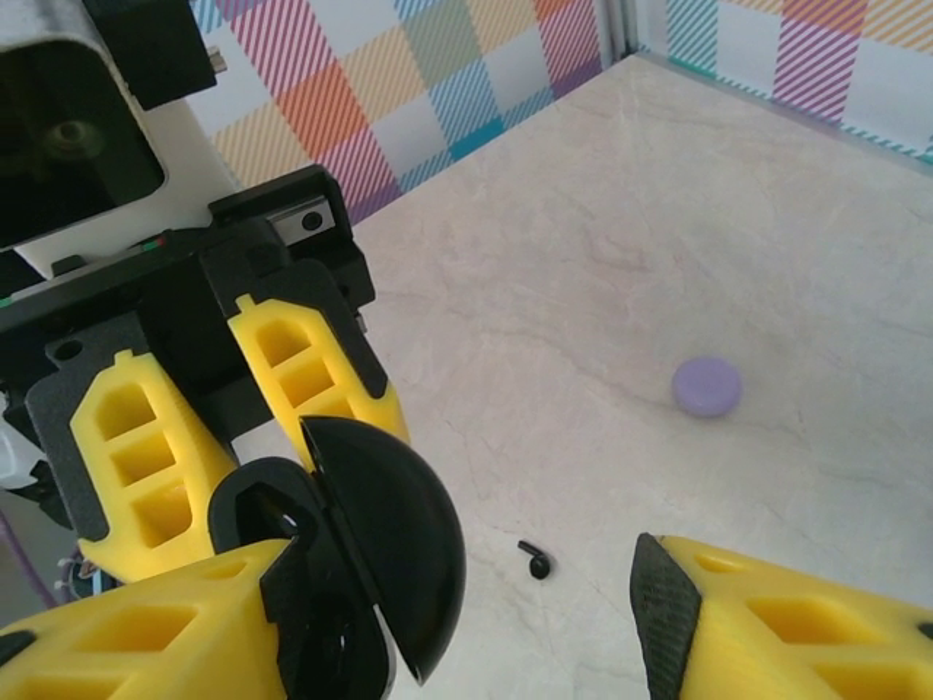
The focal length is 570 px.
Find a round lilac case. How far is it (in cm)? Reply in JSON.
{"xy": [707, 385], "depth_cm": 43.7}
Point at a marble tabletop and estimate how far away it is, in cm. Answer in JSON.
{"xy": [613, 234], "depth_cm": 58.3}
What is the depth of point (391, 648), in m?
0.10
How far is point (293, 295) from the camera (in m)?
0.13
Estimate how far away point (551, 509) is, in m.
0.43
